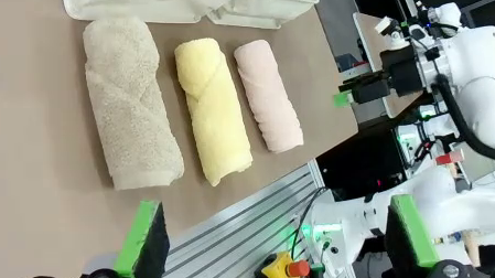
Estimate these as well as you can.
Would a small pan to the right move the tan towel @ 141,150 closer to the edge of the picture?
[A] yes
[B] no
A
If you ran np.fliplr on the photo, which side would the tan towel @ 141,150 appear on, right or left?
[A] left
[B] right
B
